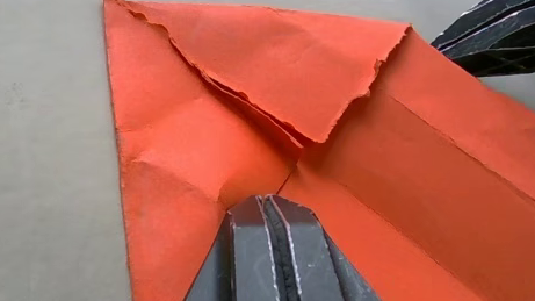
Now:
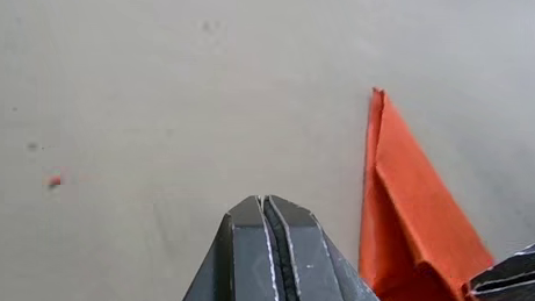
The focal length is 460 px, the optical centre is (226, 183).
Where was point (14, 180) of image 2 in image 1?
out of view
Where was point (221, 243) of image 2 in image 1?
on the gripper
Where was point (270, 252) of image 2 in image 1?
on the gripper
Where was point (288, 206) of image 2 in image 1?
on the gripper
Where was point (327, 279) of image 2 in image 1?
on the gripper
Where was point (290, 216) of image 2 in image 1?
on the gripper
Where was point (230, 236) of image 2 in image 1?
on the gripper
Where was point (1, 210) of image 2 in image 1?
out of view
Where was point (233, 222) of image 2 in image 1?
on the gripper
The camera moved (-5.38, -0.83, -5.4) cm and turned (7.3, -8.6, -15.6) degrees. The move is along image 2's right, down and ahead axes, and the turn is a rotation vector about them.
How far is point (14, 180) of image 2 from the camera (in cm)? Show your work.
Match in image 1: out of view, so can't triangulate
Estimated depth: about 11.4 cm
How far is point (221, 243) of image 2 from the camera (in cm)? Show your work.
Match in image 1: it moves with the camera, so can't triangulate
Estimated depth: about 7.8 cm
